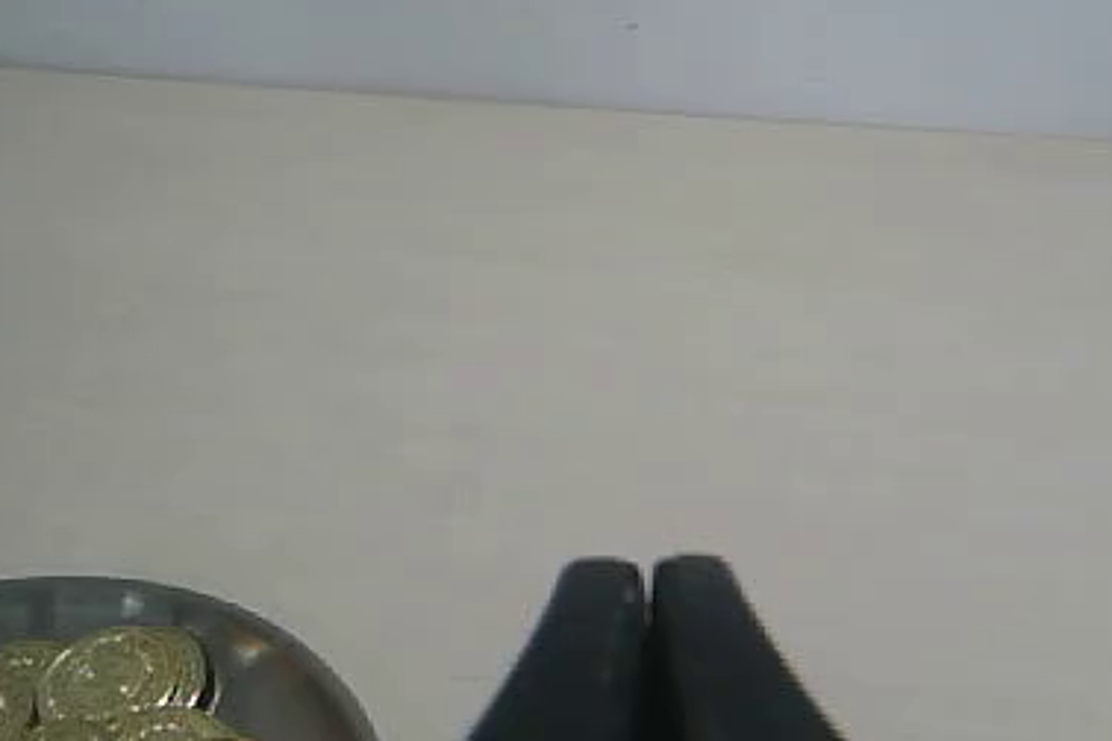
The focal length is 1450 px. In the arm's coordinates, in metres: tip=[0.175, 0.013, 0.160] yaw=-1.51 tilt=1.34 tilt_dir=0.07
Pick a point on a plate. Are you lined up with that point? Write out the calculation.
Plate: at (304, 680)
Where the gripper would land if it went straight down: below the picture
Error right in the picture ≈ -0.087 m
Error up in the picture ≈ 0.178 m
Picture right, in the arm's axes = (cos(yaw), sin(yaw)) = (cos(-1.51), sin(-1.51)) = (0.061, -0.998)
Picture up, in the arm's axes = (-sin(yaw), cos(yaw)) = (0.998, 0.061)
Move = error right · picture right + error up · picture up = -0.087 · (0.061, -0.998) + 0.178 · (0.998, 0.061) = (0.172, 0.098) m
Target = tip + move = (0.175, 0.013) + (0.172, 0.098) = (0.347, 0.111) m
Length of the move = √(0.172² + 0.098²) = 0.198 m
Lined up (within 0.02 m)? 0.198 ≥ 0.02, so no
